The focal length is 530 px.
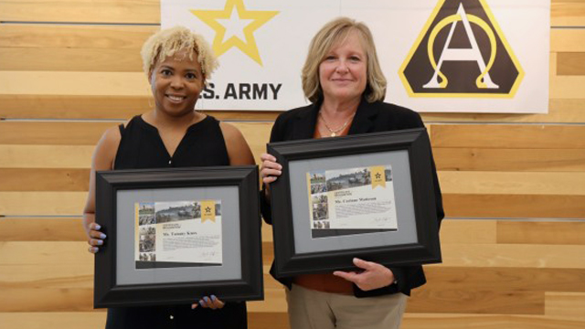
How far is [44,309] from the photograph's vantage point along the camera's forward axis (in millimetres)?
2775

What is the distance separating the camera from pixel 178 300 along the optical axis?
154cm

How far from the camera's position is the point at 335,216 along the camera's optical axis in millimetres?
1538

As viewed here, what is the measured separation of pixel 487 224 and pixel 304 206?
1550 mm

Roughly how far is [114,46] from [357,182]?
5.72 feet

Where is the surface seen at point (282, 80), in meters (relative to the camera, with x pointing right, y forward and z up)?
(-0.05, 2.65, 0.42)

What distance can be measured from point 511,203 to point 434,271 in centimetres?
53

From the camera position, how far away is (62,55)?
2.71 metres

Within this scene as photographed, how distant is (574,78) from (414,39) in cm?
86

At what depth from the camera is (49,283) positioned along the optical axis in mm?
2773

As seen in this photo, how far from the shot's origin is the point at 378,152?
1538 millimetres

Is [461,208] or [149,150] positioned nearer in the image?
[149,150]

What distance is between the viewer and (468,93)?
2.66 m

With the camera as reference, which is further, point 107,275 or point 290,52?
point 290,52

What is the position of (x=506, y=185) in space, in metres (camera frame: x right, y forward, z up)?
(1.11, 2.73, -0.11)

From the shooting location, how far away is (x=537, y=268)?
2754 mm

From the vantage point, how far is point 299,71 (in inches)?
105

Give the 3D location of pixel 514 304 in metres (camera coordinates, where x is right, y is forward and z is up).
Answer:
(1.16, 2.75, -0.73)

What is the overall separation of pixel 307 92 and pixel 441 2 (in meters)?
1.23

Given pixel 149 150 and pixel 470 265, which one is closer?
pixel 149 150

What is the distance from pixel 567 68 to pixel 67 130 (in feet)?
8.53
